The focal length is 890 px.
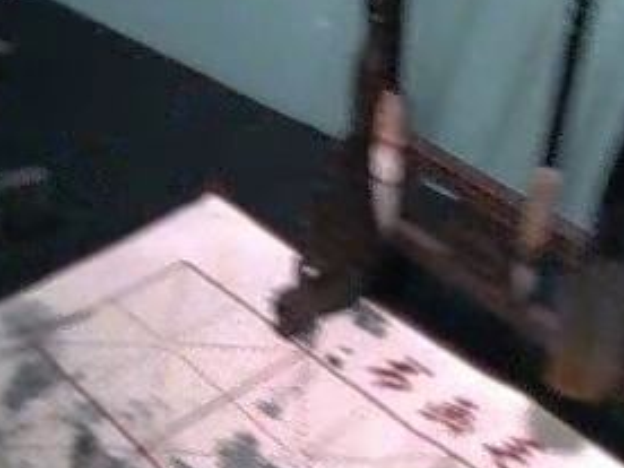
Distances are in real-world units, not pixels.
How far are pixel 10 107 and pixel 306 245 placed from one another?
0.323 meters

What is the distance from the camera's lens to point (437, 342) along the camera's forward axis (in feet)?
1.459

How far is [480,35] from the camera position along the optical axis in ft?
1.626

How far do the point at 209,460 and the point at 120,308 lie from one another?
0.118m

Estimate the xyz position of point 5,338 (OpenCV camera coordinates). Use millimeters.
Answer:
(-158, 54, 454)

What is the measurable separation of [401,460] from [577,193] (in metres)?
0.188

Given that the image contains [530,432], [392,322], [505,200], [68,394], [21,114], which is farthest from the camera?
[21,114]

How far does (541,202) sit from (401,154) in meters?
0.079

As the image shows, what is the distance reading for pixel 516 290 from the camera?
364 mm

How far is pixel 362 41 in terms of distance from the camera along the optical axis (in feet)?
1.306

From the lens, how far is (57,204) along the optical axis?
21.75 inches

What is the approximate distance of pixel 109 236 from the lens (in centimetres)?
52.3

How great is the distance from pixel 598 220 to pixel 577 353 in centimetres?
5.3

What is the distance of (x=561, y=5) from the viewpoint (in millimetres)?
453

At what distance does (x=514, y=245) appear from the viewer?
350 millimetres

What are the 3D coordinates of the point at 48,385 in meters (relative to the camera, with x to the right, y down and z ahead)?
(-0.128, 0.074, 0.426)

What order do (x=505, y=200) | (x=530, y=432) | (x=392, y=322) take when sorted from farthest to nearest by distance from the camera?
(x=392, y=322) → (x=530, y=432) → (x=505, y=200)

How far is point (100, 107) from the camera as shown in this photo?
655mm

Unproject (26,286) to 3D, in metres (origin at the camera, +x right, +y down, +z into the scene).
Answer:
(-0.157, 0.029, 0.488)

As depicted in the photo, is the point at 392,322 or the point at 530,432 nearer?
the point at 530,432

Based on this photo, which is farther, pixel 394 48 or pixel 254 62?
pixel 254 62

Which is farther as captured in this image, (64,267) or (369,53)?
(64,267)

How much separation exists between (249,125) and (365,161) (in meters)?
0.235
